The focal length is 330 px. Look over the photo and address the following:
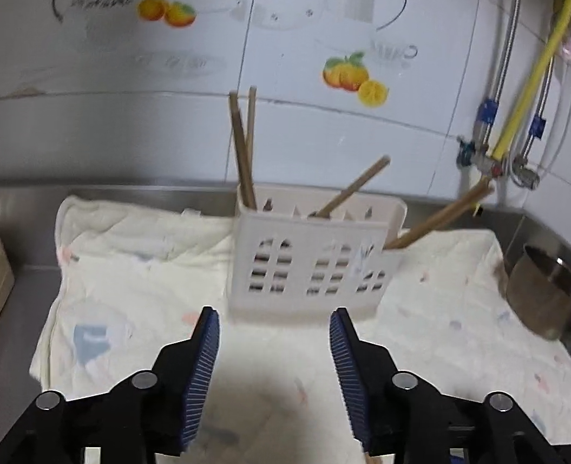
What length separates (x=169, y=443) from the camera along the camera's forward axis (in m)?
0.062

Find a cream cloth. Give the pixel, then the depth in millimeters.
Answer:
(142, 262), 380 millimeters

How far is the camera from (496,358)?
0.369 metres

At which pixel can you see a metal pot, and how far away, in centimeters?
(547, 293), 39.5 centimeters

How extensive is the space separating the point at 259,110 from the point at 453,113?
1.004ft

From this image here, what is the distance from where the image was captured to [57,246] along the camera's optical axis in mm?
341

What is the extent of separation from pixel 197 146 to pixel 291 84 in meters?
0.135

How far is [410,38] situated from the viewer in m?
0.374

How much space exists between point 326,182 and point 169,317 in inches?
10.68

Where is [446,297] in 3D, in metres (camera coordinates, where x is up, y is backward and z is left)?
(-0.103, -0.477, -0.255)

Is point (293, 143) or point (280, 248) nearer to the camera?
point (280, 248)

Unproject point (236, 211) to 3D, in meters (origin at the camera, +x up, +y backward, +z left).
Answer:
(0.020, -0.323, 0.047)

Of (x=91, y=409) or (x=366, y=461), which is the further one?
(x=366, y=461)

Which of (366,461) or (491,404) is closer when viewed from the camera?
(491,404)

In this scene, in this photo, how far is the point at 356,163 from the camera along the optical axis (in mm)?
456

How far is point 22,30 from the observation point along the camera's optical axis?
0.772 ft

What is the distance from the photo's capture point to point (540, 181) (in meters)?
0.575

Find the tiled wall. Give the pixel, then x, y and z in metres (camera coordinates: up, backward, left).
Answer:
(108,115), at (0.135, -0.330, 0.203)

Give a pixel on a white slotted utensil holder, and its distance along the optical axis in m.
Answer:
[315,255], 0.327 m

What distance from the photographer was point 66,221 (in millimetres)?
326

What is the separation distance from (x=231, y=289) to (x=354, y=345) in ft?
0.870
